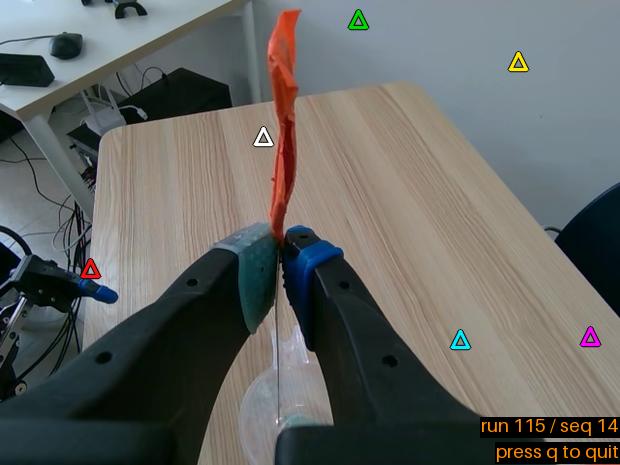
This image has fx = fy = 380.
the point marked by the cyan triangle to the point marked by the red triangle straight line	18.0 in
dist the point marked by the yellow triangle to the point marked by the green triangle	17.4 in
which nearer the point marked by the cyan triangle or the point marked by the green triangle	the point marked by the cyan triangle
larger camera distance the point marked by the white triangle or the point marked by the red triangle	the point marked by the white triangle
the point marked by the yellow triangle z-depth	32.6 in
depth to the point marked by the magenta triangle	16.6 in
